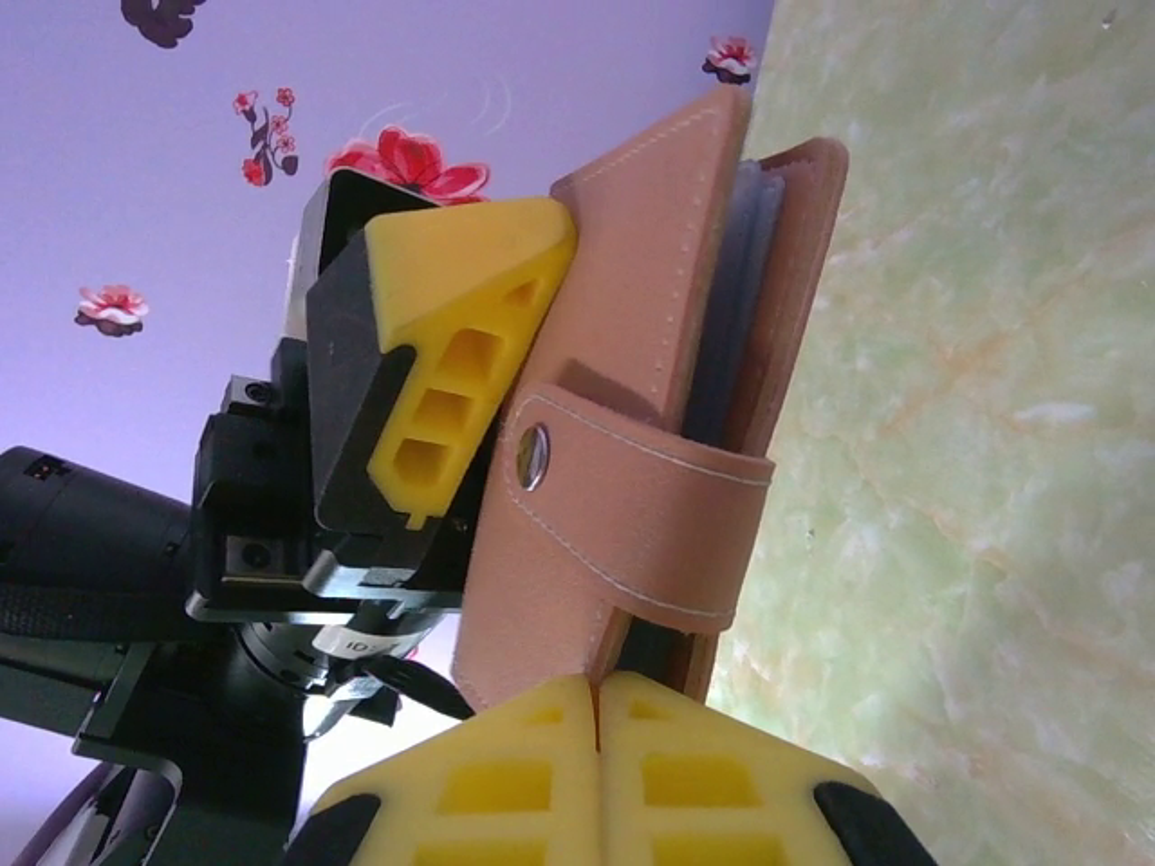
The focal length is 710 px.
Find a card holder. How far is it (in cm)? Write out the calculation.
Location: (619, 522)
Endpoints: (586, 673), (714, 93)
Apparent size = √((714 - 586)² + (673 - 93)²) = 594 px
True size ≈ 7.1 cm
Depth = focal length × true size / apparent size = 710 × 7.1 / 594 = 8.5 cm
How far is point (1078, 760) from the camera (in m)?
0.227
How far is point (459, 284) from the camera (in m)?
0.109
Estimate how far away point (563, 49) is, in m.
0.533
